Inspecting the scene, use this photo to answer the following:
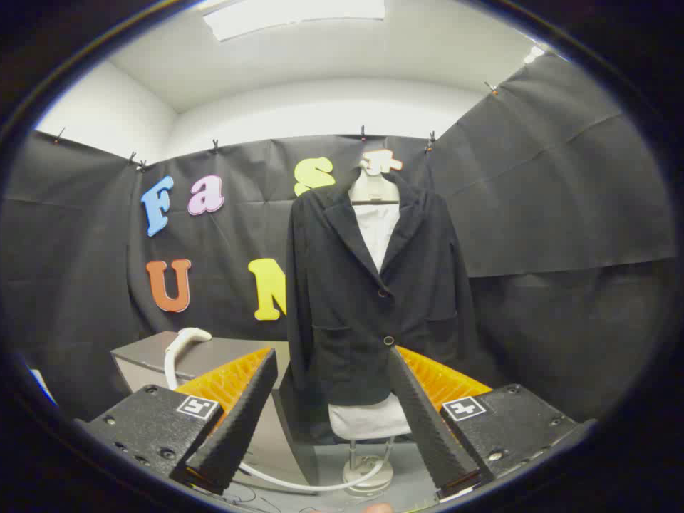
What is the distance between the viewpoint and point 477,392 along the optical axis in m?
0.079

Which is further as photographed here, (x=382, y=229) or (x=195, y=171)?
(x=195, y=171)

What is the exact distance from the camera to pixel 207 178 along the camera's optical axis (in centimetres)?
96.7

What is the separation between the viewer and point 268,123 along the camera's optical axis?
3.783 feet

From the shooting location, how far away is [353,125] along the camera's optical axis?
3.695 feet

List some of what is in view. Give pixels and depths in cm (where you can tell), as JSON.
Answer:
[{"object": "white curved steamer handle", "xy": [183, 343], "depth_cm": 50.0}, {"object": "grey tabletop", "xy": [144, 356]}, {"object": "black jacket", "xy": [368, 299], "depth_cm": 46.4}, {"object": "white mannequin torso", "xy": [375, 224], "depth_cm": 51.9}, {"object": "black cloth wall", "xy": [553, 214]}, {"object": "white hose", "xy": [297, 483]}]

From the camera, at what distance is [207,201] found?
95.8 cm

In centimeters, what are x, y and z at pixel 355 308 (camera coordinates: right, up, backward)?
(2.9, -12.3, -45.9)

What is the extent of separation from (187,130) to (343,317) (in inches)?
72.69

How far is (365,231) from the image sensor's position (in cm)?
51.2

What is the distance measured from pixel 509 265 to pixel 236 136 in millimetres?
1585

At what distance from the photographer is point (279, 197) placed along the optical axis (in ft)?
3.225

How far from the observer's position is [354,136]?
1.038 meters

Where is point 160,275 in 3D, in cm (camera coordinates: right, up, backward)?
(-93.8, -10.7, -90.7)

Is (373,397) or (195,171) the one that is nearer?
(373,397)

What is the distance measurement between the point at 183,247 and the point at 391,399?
1115 millimetres

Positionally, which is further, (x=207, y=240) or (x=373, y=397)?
(x=207, y=240)

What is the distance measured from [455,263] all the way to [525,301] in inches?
12.15
